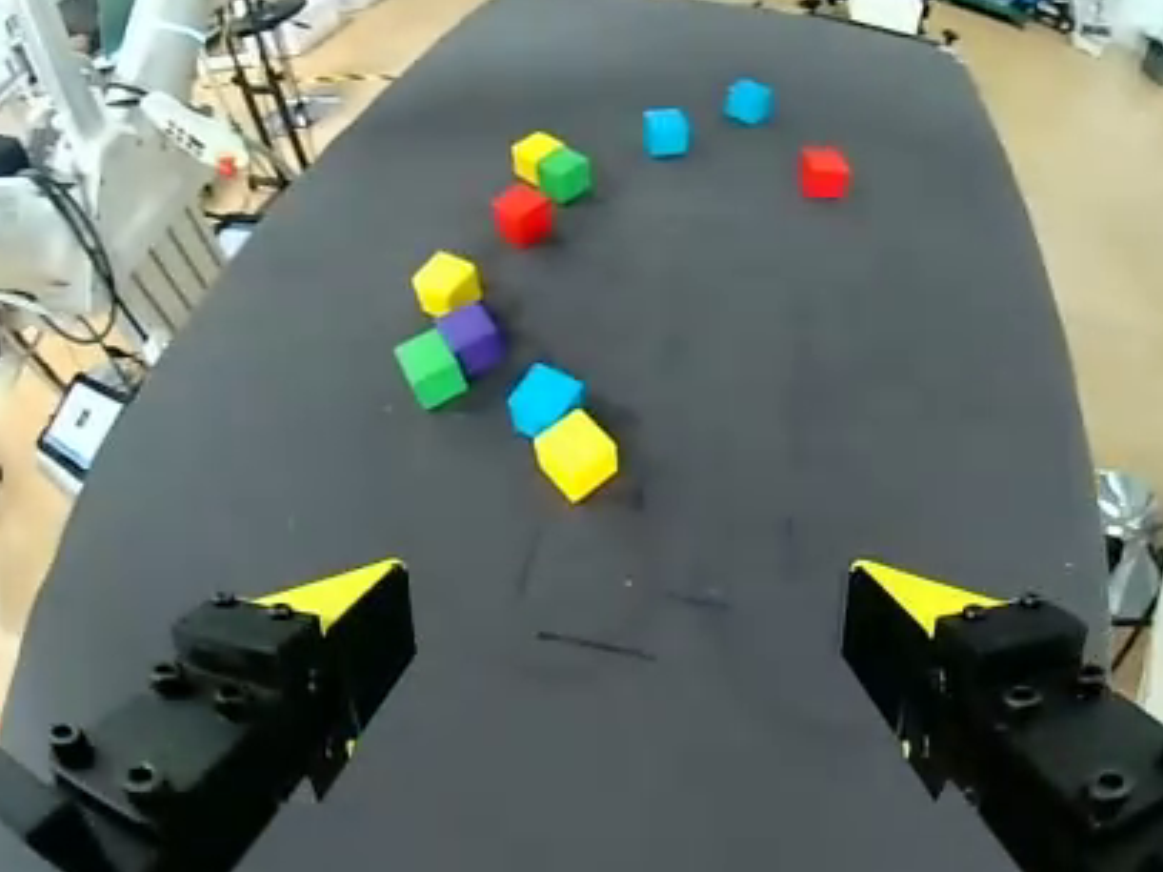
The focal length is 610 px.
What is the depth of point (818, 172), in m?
0.45
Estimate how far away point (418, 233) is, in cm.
43.9
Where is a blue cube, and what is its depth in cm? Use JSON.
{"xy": [547, 395], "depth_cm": 31.8}
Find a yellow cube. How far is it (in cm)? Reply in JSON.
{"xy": [578, 453], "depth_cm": 29.8}
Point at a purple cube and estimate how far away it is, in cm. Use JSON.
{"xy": [470, 330], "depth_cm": 34.2}
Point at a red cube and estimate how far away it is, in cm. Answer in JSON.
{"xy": [824, 167], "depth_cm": 45.1}
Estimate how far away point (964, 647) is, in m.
0.07
